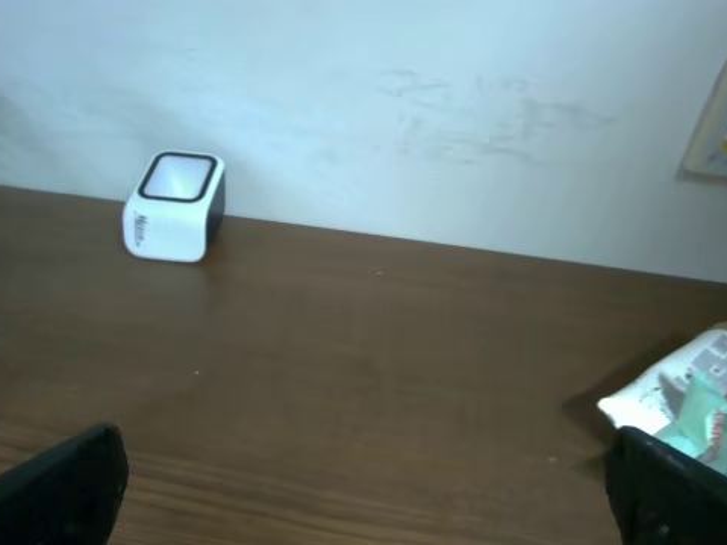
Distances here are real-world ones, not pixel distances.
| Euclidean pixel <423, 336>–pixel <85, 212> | 18.3 inches. |
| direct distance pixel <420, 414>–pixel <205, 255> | 12.1 inches. |
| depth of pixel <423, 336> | 18.7 inches. |
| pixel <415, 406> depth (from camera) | 15.5 inches. |
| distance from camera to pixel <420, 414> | 15.3 inches. |
